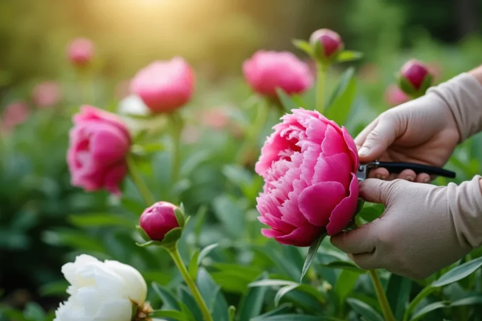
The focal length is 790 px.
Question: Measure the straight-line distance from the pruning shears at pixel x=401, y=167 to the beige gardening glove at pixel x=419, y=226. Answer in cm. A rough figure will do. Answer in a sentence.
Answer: The distance from the pruning shears at pixel x=401, y=167 to the beige gardening glove at pixel x=419, y=226 is 12 centimeters.

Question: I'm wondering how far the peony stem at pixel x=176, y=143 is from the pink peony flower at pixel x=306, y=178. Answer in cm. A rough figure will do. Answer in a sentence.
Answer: The Euclidean distance from the pink peony flower at pixel x=306, y=178 to the peony stem at pixel x=176, y=143 measures 68 centimeters.

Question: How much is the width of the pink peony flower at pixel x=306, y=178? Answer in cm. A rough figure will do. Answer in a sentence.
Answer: Side to side, the width of the pink peony flower at pixel x=306, y=178 is about 15 centimeters.

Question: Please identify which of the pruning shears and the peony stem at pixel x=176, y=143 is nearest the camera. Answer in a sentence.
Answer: In this photo, of the pruning shears and the peony stem at pixel x=176, y=143, the one closer to the camera is the pruning shears.

